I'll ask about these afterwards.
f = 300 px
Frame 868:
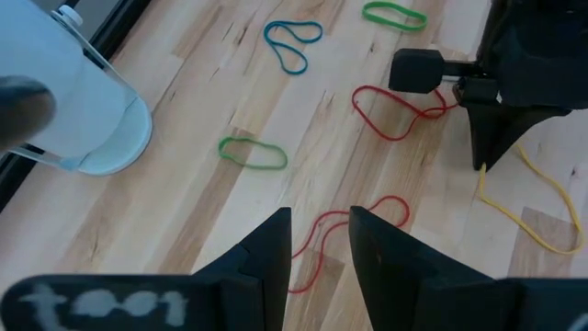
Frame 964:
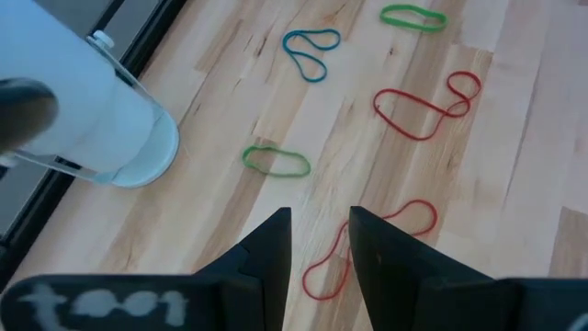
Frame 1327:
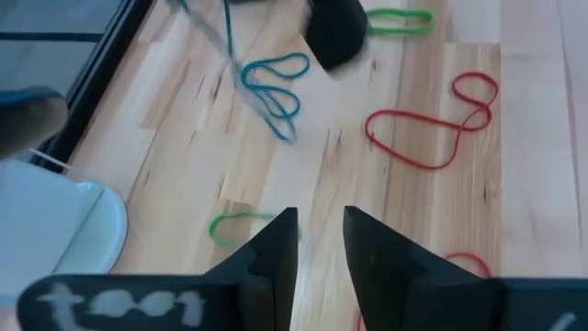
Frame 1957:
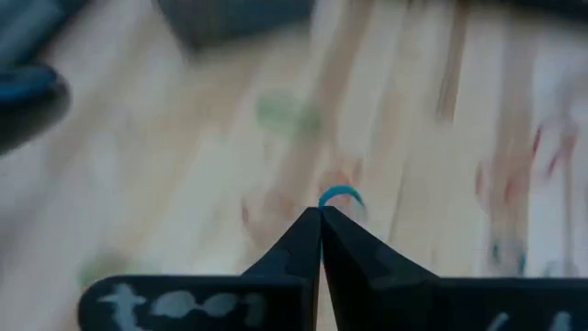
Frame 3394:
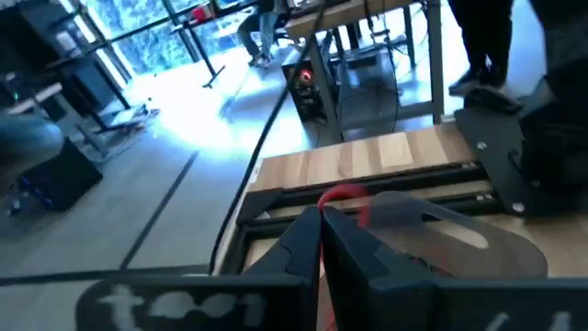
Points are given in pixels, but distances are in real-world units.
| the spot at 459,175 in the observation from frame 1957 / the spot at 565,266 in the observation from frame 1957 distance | 0.13 metres. |
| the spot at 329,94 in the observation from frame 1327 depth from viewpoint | 0.27 metres. |
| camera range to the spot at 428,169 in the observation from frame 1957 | 0.32 metres. |
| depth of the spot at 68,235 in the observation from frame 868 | 0.31 metres. |
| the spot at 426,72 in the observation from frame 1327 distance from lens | 0.26 metres. |
